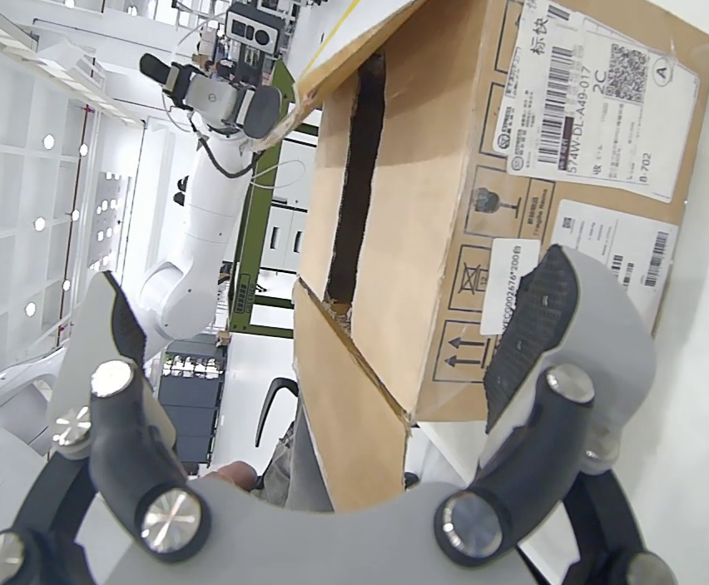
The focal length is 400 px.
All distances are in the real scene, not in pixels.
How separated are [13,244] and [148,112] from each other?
114.33 inches

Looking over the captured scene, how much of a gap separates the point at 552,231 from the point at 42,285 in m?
7.95

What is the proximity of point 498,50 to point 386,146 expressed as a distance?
3.59 inches

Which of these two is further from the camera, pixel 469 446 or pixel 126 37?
pixel 126 37

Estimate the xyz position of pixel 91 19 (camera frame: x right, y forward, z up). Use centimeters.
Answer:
(-356.7, 461.7, 366.2)

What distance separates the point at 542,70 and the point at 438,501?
19.2 cm

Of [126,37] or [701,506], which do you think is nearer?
[701,506]

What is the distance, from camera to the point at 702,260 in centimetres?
22.5

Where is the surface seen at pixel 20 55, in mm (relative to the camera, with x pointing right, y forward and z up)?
(-4437, 4466, 3102)

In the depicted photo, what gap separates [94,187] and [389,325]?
7735 millimetres

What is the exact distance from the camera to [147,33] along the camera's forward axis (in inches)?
191.80

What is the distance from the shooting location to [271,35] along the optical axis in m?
0.42

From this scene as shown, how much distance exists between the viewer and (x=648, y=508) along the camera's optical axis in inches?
9.84

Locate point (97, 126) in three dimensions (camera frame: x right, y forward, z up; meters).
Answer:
(-4.419, 6.154, 2.817)

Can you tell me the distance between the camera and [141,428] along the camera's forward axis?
7.1 cm

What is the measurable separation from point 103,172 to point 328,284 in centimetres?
754.7

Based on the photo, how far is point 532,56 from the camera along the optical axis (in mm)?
173

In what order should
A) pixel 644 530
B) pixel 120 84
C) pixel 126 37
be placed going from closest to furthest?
pixel 644 530, pixel 126 37, pixel 120 84

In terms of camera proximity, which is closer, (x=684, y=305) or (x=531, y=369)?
(x=531, y=369)

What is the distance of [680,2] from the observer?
22.7 centimetres

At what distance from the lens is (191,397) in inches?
212.90

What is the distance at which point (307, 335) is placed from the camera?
0.42 m

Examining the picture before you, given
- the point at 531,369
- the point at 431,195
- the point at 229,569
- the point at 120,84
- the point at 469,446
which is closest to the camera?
the point at 229,569
